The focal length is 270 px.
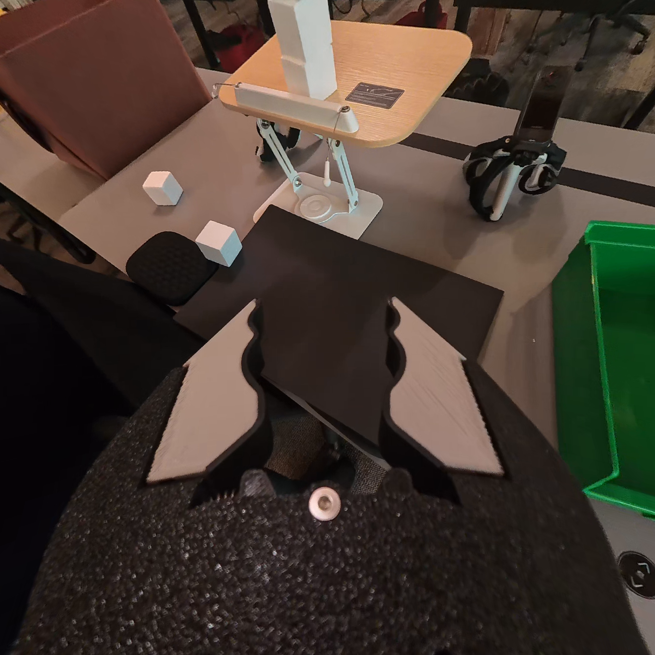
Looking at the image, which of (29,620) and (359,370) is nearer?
(29,620)

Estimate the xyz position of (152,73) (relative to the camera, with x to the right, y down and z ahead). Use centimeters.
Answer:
(-43.9, -63.7, 69.0)

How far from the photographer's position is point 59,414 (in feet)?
0.89

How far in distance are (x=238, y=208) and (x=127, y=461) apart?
0.61 m

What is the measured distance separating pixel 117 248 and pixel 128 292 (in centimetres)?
18.5

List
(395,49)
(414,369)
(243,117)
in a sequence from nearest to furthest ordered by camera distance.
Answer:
(414,369) → (395,49) → (243,117)

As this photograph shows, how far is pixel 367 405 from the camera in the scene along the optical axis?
34.5 centimetres

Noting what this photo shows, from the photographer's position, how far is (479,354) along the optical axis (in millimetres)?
374

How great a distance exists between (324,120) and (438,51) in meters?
0.19

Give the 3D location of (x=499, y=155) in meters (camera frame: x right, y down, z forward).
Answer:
(0.264, -0.264, 0.421)

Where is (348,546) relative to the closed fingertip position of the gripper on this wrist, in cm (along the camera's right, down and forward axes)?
(0.4, 5.1, -10.7)

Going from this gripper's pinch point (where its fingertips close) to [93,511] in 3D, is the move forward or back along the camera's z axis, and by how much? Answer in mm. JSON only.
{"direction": "back", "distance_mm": 99}

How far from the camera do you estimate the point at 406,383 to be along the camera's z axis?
84mm

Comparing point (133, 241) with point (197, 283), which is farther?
point (133, 241)

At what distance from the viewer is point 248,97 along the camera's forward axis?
1.312ft

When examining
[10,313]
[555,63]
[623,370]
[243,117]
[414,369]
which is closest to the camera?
[414,369]

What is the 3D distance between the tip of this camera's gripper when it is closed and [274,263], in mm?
360

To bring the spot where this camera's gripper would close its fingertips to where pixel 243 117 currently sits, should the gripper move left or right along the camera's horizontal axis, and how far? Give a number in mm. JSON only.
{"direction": "left", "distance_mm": 226}

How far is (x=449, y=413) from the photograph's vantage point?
75 mm

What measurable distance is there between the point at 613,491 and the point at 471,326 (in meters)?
0.21

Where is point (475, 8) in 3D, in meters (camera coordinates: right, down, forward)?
(1.314, -2.839, 2.447)

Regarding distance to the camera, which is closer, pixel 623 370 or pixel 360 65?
pixel 623 370

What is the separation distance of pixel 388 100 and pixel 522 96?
2.29 metres

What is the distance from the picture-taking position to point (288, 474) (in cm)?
105.5

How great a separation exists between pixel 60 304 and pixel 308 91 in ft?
1.29

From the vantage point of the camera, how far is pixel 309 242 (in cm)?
49.8

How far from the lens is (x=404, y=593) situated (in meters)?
0.04
